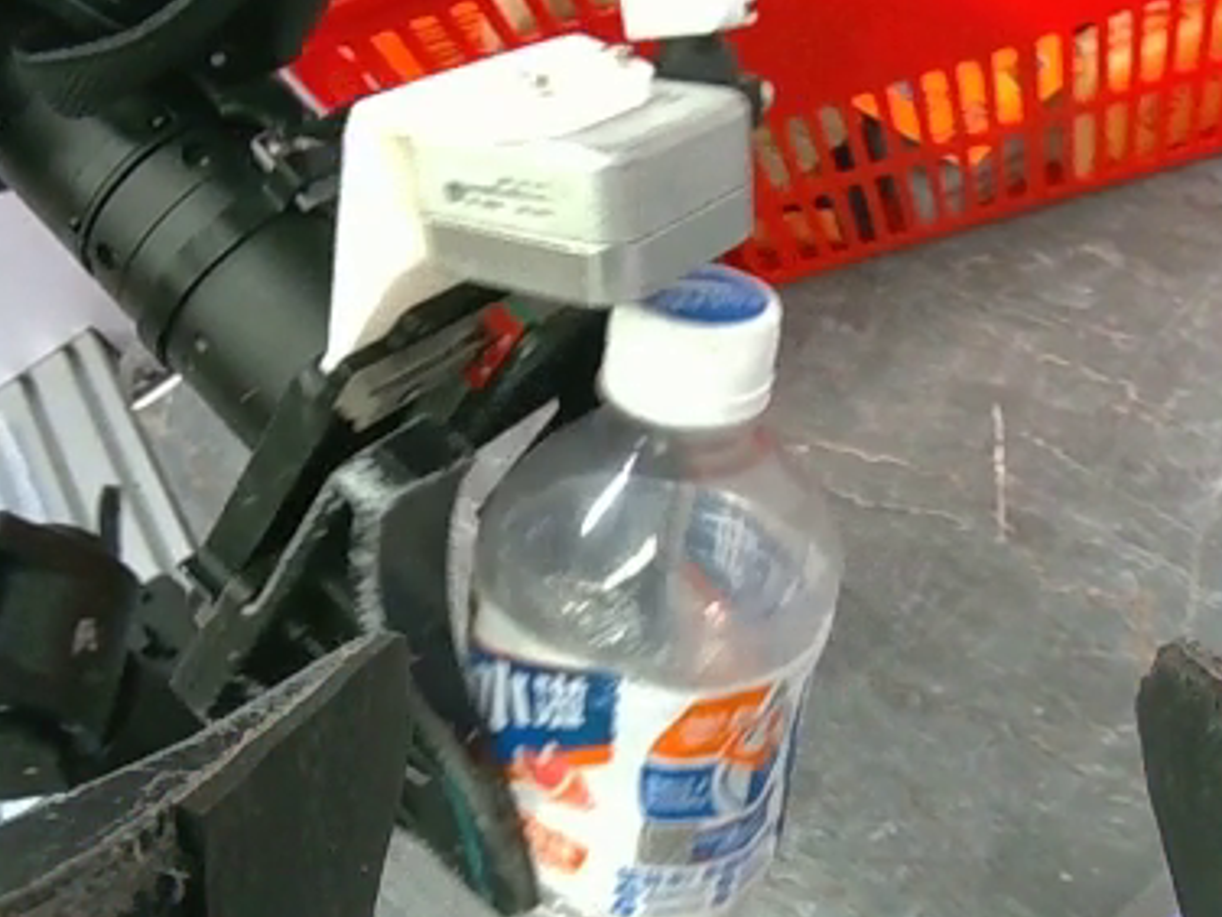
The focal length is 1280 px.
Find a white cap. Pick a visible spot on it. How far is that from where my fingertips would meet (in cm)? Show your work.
Where the fingertips would meet: at (772, 665), depth ≈ 14.9 cm
White cap: at (690, 349), depth ≈ 21.4 cm
Forward = object depth - fingertip depth = 21.4 - 14.9 = 6.5 cm
Right of the fingertips ≈ -1.5 cm
Down from the fingertips ≈ -4.5 cm
Total distance = √(forward² + right² + down²) = √(6.5² + (-1.5)² + (-4.5)²) = 8.0 cm
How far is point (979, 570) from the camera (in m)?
0.52
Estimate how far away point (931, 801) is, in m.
0.47
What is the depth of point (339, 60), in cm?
45.0
